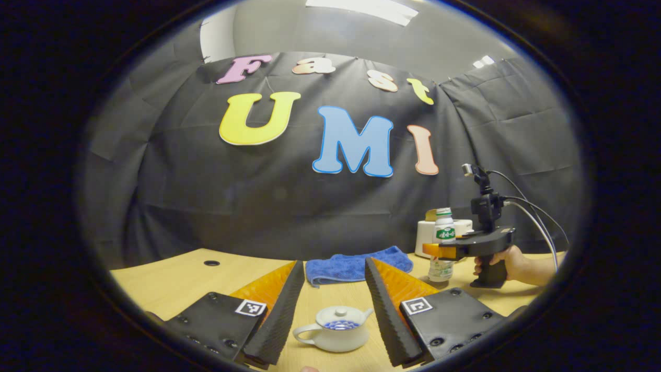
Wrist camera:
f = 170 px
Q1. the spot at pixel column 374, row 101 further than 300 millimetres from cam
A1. yes

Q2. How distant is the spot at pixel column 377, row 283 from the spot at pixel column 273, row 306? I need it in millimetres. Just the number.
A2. 71

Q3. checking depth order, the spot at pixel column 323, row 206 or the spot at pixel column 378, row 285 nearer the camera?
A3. spot at pixel column 378, row 285

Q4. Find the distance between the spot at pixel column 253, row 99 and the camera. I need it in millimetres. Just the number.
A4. 657

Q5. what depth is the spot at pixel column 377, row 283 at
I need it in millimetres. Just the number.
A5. 95

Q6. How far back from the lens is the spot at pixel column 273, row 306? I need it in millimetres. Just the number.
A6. 67

